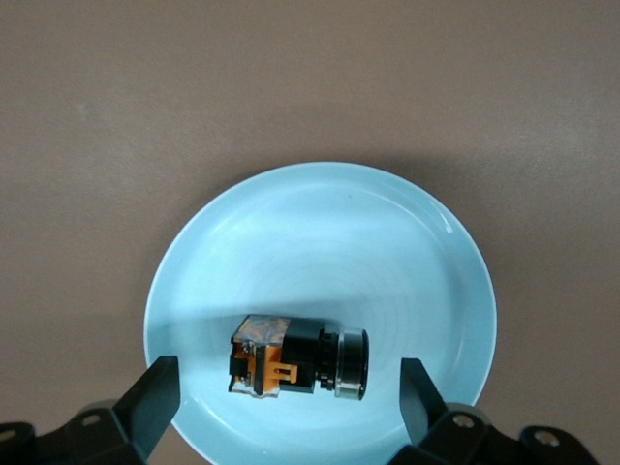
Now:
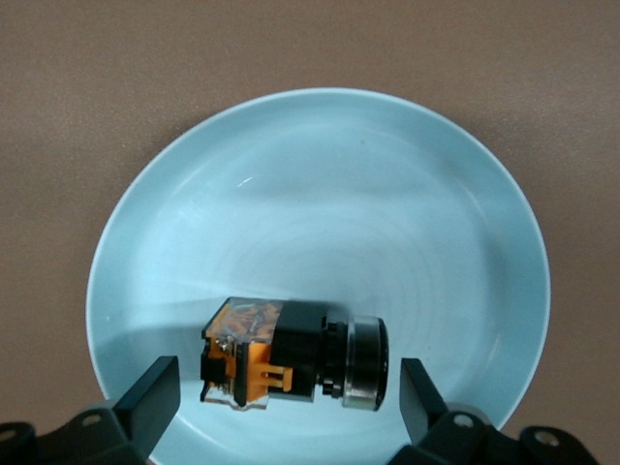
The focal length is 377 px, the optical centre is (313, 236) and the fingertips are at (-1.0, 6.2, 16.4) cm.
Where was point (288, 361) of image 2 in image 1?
[294, 360]
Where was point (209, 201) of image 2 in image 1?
[235, 241]
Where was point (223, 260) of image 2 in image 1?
[245, 285]
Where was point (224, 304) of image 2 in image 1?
[245, 319]
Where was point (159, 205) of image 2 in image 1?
[197, 245]
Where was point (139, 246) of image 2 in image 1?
[182, 276]
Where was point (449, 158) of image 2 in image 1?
[414, 207]
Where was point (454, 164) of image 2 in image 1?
[418, 211]
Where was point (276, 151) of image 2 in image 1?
[286, 204]
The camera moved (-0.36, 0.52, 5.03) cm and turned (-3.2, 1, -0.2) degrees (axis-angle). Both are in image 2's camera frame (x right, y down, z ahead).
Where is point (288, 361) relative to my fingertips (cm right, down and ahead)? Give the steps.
Same point in image 1: (294, 360)
Lens distortion: small
Without the rotation = (294, 360) rotated by (3.2, -1, 0.2) degrees = (287, 337)
Shift in y = 337 - 361 = -24 px
Pixels from centre = 337 - 236 = 101 px
Depth = (focal length × move down - pixels from centre × move ahead) / shift = (377 × 0.52 - 101 × 5.03) / (-24) = (196.04 - 508.03) / (-24) = -311.99 / (-24) = 13.0 cm
Right of the camera = (x - centre x) × depth / focal length = (288 - 313) × 13.0 / 377 = -0.9 cm
Down from the camera = (y - centre y) × depth / focal length = (361 - 236) × 13.0 / 377 = 4.3 cm
From the fingertips = (right, down, depth) - fingertips = (-0.9, 4.3, 13.0) - (-1.0, 6.2, 16.4) = (0.1, -1.9, -3.4) cm
Would closing now pinch that exact spot? no
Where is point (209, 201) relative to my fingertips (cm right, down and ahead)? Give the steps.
Same point in image 1: (235, 241)
Lens distortion: small
Without the rotation = (235, 241) rotated by (3.2, -1, 0.2) degrees = (228, 220)
Shift in x = 228 - 209 = 19 px
Pixels from centre = 228 - 313 = -85 px
Depth = (focal length × move right - pixels from centre × move ahead) / shift = (377 × (-0.36) - (-85) × 5.03) / 19 = (-135.72 - (-427.55)) / 19 = 291.83 / 19 = 15.4 cm
Right of the camera = (x - centre x) × depth / focal length = (209 - 313) × 15.4 / 377 = -4.2 cm
Down from the camera = (y - centre y) × depth / focal length = (201 - 236) × 15.4 / 377 = -1.4 cm
From the fingertips = (right, down, depth) - fingertips = (-4.2, -1.4, 15.4) - (-1.0, 6.2, 16.4) = (-3.2, -7.6, -1.0) cm
Would closing now pinch that exact spot? no
